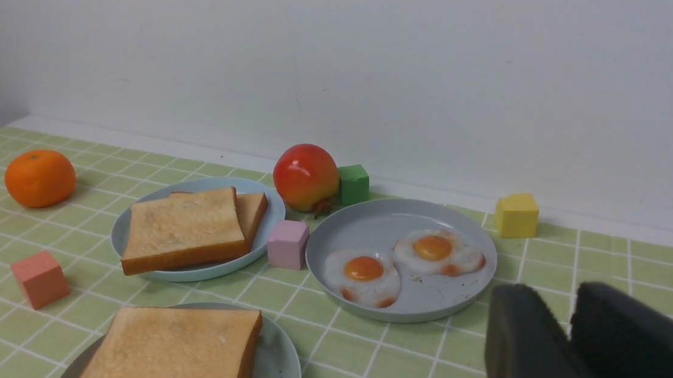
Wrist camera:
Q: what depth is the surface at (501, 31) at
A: 55.8cm
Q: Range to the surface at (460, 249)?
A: 55.1cm
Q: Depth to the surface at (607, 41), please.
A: 52.4cm
